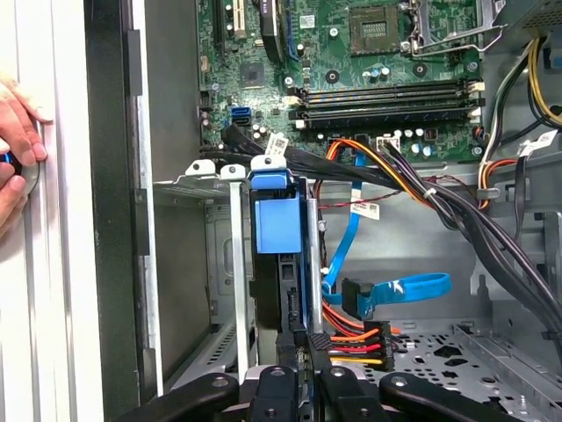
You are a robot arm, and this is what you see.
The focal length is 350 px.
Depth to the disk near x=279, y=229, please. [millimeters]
It's about 171 mm away.

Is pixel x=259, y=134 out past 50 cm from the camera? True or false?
false

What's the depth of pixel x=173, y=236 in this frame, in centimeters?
That's 24.6 cm.

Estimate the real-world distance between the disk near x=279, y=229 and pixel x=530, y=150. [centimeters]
That's roughly 18.4 cm.

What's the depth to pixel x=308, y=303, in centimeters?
It's 18.1 cm away.

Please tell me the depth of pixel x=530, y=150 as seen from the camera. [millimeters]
Pixel x=530, y=150 sits about 230 mm away.

